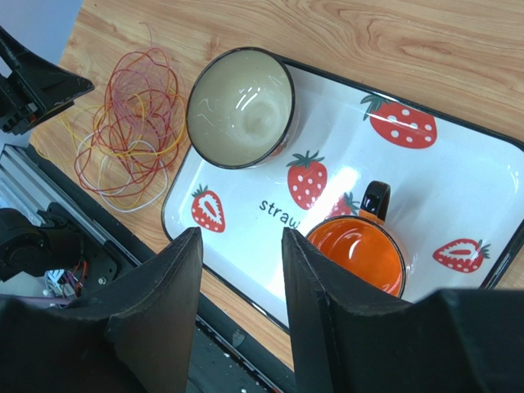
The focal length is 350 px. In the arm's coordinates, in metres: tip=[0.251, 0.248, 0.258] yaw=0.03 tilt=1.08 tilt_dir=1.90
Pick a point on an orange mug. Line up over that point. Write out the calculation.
Orange mug: pixel (349, 237)
Where the gripper would land: (339, 237)
Offset right in the image ≈ 0.008 m
Offset up in the image ≈ -0.001 m
Image right, in the arm's axes = (cos(yaw), sin(yaw)) = (cos(0.03), sin(0.03)) = (1.000, 0.030)
Image up, in the arm's axes = (-sin(yaw), cos(yaw)) = (-0.030, 1.000)
Move = offset right × image right + offset up × image up = 0.008 × (1.000, 0.030) + (-0.001) × (-0.030, 1.000) = (0.008, -0.001) m
New position = tip + move = (0.251, 0.248) + (0.008, -0.001) = (0.259, 0.247) m
Distance to move = √(0.008² + (-0.001)²) = 0.008 m
Lined up already (within 0.02 m)? 0.008 < 0.02, so yes
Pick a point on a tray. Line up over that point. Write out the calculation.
Tray: pixel (470, 179)
Where the gripper would land: (339, 237)
Offset right in the image ≈ 0.104 m
Offset up in the image ≈ 0.052 m
Image right, in the arm's axes = (cos(yaw), sin(yaw)) = (cos(0.03), sin(0.03)) = (1.000, 0.030)
Image up, in the arm's axes = (-sin(yaw), cos(yaw)) = (-0.030, 1.000)
Move = offset right × image right + offset up × image up = 0.104 × (1.000, 0.030) + 0.052 × (-0.030, 1.000) = (0.102, 0.055) m
New position = tip + move = (0.251, 0.248) + (0.102, 0.055) = (0.353, 0.303) m
Distance to move = √(0.102² + 0.055²) = 0.116 m
Lined up already (within 0.02 m)? 0.116 ≥ 0.02, so no
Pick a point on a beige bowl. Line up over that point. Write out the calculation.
Beige bowl: pixel (240, 118)
Where the gripper would land: (339, 237)
Offset right in the image ≈ -0.126 m
Offset up in the image ≈ 0.142 m
Image right, in the arm's axes = (cos(yaw), sin(yaw)) = (cos(0.03), sin(0.03)) = (1.000, 0.030)
Image up, in the arm's axes = (-sin(yaw), cos(yaw)) = (-0.030, 1.000)
Move = offset right × image right + offset up × image up = -0.126 × (1.000, 0.030) + 0.142 × (-0.030, 1.000) = (-0.130, 0.138) m
New position = tip + move = (0.251, 0.248) + (-0.130, 0.138) = (0.121, 0.386) m
Distance to move = √((-0.130)² + 0.138²) = 0.190 m
Lined up already (within 0.02 m)? 0.190 ≥ 0.02, so no
